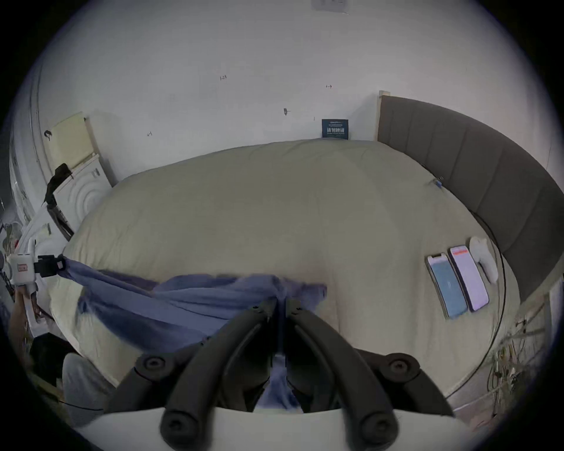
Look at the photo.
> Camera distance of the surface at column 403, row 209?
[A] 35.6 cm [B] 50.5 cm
[A] 35.6 cm
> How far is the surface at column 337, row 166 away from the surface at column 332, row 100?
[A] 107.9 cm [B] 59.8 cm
[B] 59.8 cm
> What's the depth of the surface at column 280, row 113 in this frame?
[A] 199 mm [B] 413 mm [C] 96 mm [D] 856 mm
[D] 856 mm
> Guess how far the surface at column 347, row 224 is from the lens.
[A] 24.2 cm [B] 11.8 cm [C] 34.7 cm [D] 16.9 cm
[C] 34.7 cm
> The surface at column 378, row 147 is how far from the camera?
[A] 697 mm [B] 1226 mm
[A] 697 mm
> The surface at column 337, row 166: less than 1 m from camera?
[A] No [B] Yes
[B] Yes
